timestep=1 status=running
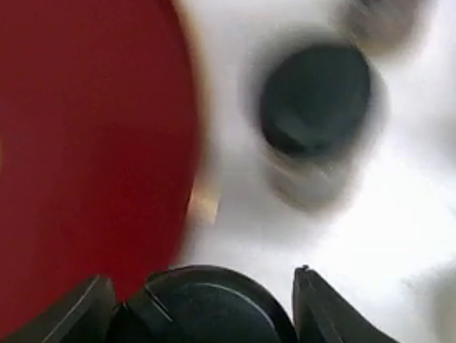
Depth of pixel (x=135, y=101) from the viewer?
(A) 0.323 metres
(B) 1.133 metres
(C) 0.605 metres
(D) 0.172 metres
A
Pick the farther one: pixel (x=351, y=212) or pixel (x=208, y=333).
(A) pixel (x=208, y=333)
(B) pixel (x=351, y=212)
B
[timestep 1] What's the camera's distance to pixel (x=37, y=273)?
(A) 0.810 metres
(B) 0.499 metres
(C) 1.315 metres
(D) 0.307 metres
D
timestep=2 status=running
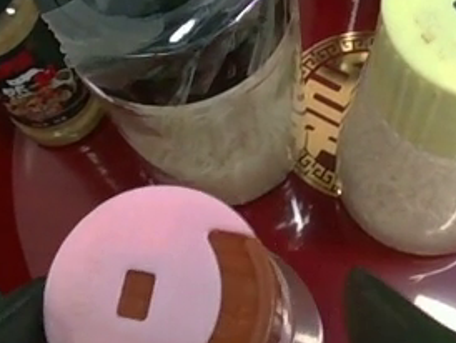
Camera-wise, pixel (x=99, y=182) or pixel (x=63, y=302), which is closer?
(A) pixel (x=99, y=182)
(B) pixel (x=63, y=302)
B
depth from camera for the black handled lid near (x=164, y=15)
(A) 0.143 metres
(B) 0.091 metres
A
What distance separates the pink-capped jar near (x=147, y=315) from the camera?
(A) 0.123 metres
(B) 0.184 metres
A
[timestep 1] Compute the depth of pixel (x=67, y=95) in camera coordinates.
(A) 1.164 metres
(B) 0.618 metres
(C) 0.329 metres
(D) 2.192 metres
C
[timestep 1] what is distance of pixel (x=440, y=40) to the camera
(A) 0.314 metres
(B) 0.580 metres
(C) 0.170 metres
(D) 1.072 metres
A
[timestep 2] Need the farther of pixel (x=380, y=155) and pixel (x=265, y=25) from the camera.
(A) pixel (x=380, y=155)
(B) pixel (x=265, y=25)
A
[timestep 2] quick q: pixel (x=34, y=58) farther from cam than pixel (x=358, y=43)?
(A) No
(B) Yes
A
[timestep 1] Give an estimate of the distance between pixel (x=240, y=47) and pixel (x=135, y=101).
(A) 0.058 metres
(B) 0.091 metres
A
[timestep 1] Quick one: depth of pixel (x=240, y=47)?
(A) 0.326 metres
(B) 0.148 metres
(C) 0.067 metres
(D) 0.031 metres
A
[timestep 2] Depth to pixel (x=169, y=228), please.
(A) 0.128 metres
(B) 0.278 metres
A
